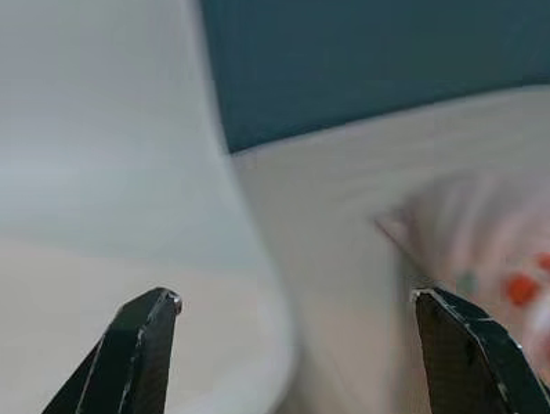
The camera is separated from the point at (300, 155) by 32.4 inches.
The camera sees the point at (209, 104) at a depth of 26.6 inches.
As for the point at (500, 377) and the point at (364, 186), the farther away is the point at (364, 186).
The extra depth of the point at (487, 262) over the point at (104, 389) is 15.3 inches.
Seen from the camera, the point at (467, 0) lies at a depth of 33.2 inches.
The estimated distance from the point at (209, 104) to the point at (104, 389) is 24.4 inches.
